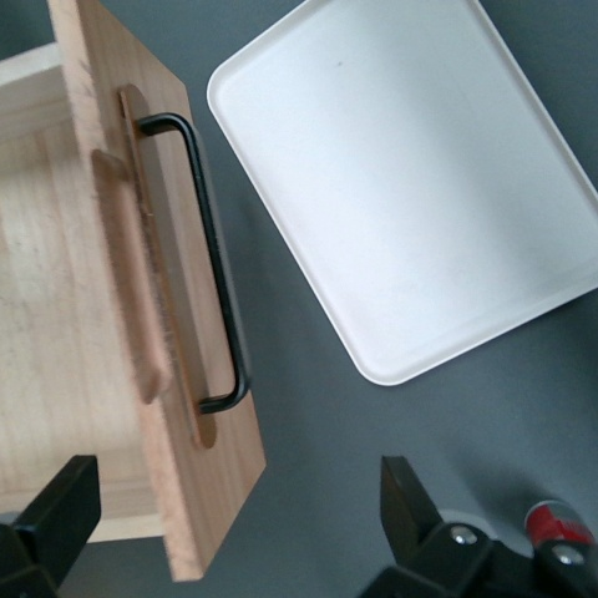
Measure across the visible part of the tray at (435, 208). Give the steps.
Physical size ≈ 27.1 cm
Opposite edges: (285, 238), (536, 96)
Size in the image = √((536 − 285)² + (238 − 96)²) = 288 px
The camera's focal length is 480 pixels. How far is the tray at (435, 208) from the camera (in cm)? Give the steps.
Depth = focal length × physical size ÷ size in the image = 480 × 27.1 ÷ 288 = 45.2 cm
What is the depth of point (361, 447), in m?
0.51
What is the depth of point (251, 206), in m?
0.52
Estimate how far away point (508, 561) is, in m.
0.10
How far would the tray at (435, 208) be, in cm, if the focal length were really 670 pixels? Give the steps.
Depth = focal length × physical size ÷ size in the image = 670 × 27.1 ÷ 288 = 63.0 cm
